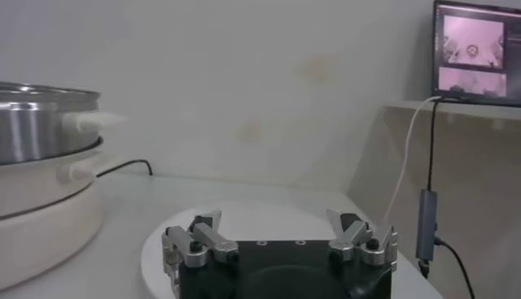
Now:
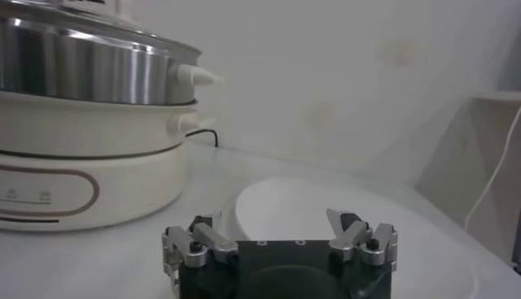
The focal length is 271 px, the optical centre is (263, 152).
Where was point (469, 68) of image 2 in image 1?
[378, 81]
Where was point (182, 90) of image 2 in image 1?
[77, 137]
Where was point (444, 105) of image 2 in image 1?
[361, 115]
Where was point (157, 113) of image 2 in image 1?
[45, 165]
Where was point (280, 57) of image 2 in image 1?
[205, 81]
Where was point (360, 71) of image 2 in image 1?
[282, 90]
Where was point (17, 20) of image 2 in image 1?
out of view
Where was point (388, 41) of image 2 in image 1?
[305, 60]
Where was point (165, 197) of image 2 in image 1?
[73, 244]
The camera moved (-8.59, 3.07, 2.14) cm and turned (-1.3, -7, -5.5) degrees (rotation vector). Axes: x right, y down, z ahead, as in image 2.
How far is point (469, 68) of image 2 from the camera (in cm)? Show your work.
Match in image 1: (378, 81)
Lens distortion: small
Without the rotation = (378, 81) rotated by (1.3, 7, 5.5) degrees = (427, 83)
Shift in x = 427 - 469 = -42 px
Pixels from centre = 427 - 263 = 164 px
Depth = (focal length * move right - pixels from centre * move ahead) / shift = (271 * (-8.59) - 164 * 2.14) / (-42) = (-2327.89 - 350.96) / (-42) = -2678.85 / (-42) = 63.8 cm
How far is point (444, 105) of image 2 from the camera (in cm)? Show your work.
Match in image 1: (361, 115)
Lens distortion: small
Without the rotation = (361, 115) rotated by (1.3, 7, 5.5) degrees = (404, 118)
Shift in x = 404 - 444 = -40 px
Pixels from centre = 404 - 263 = 141 px
Depth = (focal length * move right - pixels from centre * move ahead) / shift = (271 * (-8.59) - 141 * 2.14) / (-40) = (-2327.89 - 301.74) / (-40) = -2629.63 / (-40) = 65.7 cm
